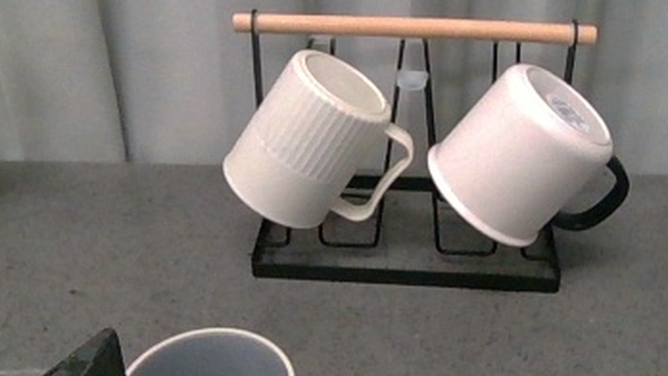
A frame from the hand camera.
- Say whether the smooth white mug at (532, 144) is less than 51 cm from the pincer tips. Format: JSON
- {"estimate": true}
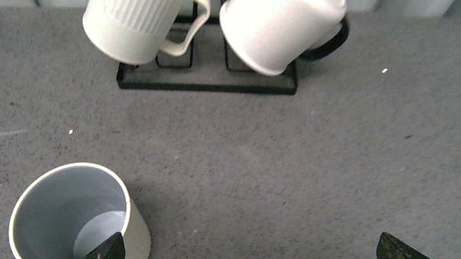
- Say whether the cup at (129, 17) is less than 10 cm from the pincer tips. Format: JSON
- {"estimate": false}
